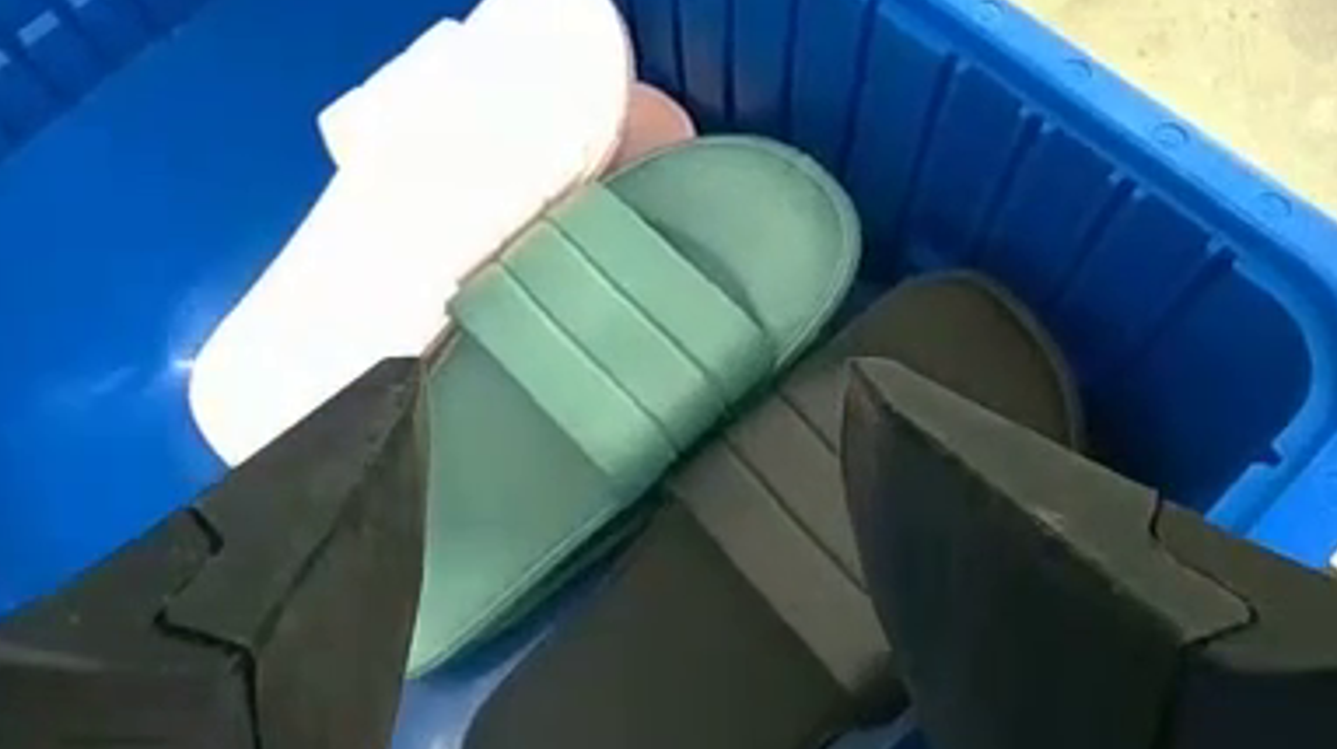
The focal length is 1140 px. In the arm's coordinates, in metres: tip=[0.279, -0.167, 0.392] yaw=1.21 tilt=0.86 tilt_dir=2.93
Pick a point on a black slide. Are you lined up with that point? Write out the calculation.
Black slide: pixel (712, 670)
Spot straight below the gripper: (744, 692)
Error right in the image ~ -0.010 m
Error up in the image ~ 0.007 m
Image right, in the arm's axes = (cos(yaw), sin(yaw)) = (cos(1.21), sin(1.21)) = (0.353, 0.936)
Image up, in the arm's axes = (-sin(yaw), cos(yaw)) = (-0.936, 0.353)
Move = error right * image right + error up * image up = -0.010 * (0.353, 0.936) + 0.007 * (-0.936, 0.353) = (-0.010, -0.007) m
New position = tip + move = (0.279, -0.167) + (-0.010, -0.007) = (0.269, -0.174) m
Length of the move = sqrt((-0.010)**2 + (-0.007)**2) = 0.012 m
Lined up (within 0.02 m)? 0.012 < 0.02, so yes
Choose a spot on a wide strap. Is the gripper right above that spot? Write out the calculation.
Wide strap: pixel (635, 351)
Spot straight below the gripper: (744, 692)
Error right in the image ~ -0.028 m
Error up in the image ~ 0.105 m
Image right, in the arm's axes = (cos(yaw), sin(yaw)) = (cos(1.21), sin(1.21)) = (0.353, 0.936)
Image up, in the arm's axes = (-sin(yaw), cos(yaw)) = (-0.936, 0.353)
Move = error right * image right + error up * image up = -0.028 * (0.353, 0.936) + 0.105 * (-0.936, 0.353) = (-0.108, 0.011) m
New position = tip + move = (0.279, -0.167) + (-0.108, 0.011) = (0.171, -0.156) m
Length of the move = sqrt((-0.108)**2 + 0.011**2) = 0.109 m
Lined up (within 0.02 m)? 0.109 >= 0.02, so no
